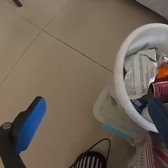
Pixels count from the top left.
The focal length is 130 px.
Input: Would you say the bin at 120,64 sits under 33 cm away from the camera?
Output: yep
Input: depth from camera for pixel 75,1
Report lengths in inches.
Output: 22.5 in
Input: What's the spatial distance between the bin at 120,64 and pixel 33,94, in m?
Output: 0.418 m
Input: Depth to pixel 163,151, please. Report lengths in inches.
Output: 8.1 in
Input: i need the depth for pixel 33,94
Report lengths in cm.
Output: 49.6 cm
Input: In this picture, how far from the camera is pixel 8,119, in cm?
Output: 48.1 cm
